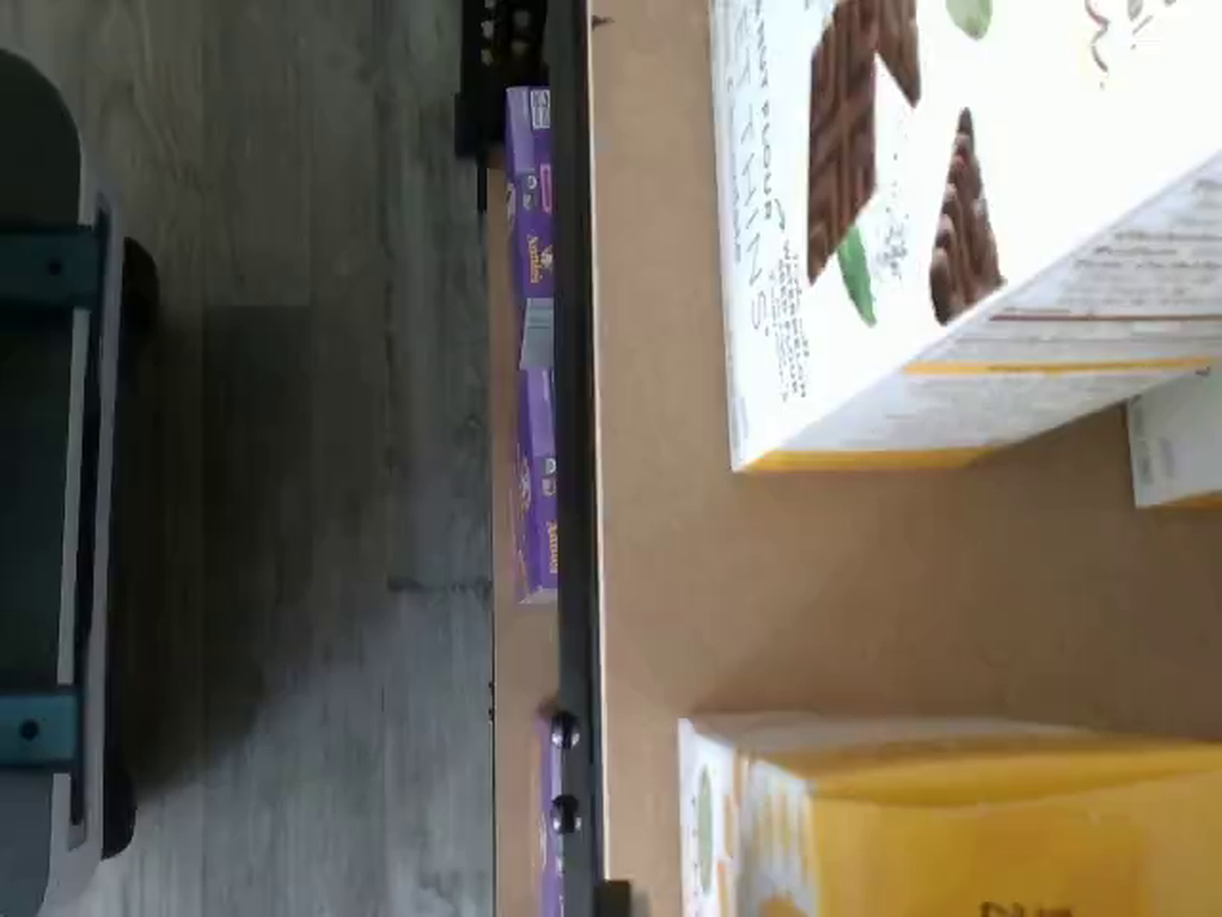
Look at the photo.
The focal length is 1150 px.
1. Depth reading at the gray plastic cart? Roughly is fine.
60 cm
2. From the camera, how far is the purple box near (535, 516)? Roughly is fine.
70 cm
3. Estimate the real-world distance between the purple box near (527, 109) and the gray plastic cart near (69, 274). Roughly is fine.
29 cm
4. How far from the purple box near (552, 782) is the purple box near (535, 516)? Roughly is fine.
16 cm
